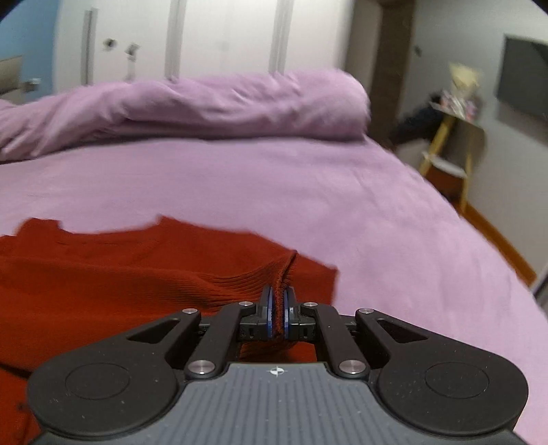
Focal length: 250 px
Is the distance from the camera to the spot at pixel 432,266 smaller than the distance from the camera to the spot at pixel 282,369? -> No
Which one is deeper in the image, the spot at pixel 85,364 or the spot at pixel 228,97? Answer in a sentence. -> The spot at pixel 228,97 is the farther one.
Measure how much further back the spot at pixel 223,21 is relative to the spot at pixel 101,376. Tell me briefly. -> Looks like 134.4 centimeters.
